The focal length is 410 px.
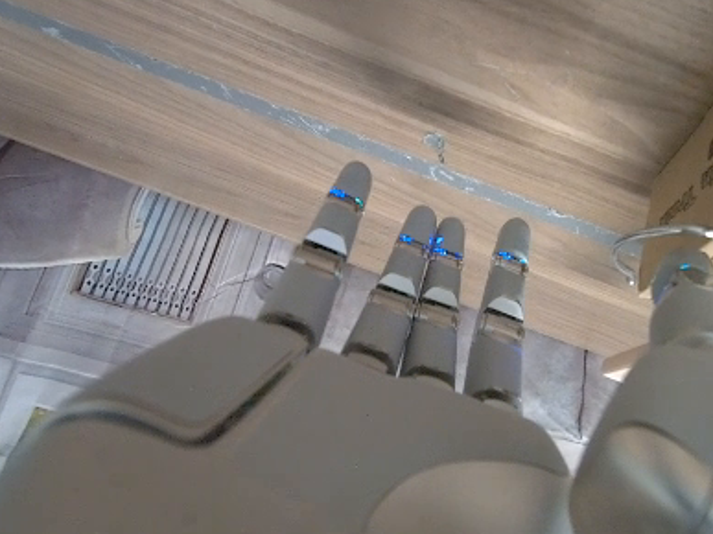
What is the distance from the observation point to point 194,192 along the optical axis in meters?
0.520

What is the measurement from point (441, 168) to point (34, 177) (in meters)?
0.527

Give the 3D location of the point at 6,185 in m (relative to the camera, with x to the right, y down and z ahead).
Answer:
(-0.385, -0.084, 0.588)

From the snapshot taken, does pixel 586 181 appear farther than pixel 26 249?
No

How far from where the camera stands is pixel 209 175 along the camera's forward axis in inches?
17.80

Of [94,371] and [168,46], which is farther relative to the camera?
[94,371]

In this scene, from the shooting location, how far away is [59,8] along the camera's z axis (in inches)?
11.76

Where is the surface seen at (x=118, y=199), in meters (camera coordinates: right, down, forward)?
(-0.279, -0.074, 0.596)

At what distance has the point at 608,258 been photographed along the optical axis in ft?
0.911

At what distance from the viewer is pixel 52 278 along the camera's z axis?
577mm

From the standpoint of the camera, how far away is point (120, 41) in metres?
0.301

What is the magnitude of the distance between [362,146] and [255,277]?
31.4cm

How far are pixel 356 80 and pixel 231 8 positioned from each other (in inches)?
2.58

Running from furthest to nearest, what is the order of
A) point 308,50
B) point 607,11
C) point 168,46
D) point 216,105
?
point 216,105, point 168,46, point 308,50, point 607,11

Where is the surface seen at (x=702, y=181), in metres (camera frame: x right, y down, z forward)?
(0.134, -0.032, 0.134)

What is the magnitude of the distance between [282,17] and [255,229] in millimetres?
374

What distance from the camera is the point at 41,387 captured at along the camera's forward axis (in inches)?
21.77

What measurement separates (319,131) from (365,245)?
180 millimetres

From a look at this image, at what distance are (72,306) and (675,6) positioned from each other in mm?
632

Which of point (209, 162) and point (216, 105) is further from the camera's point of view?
point (209, 162)

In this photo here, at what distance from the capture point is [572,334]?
0.459 meters

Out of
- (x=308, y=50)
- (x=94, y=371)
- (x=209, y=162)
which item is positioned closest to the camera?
(x=308, y=50)

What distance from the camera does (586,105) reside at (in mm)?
176
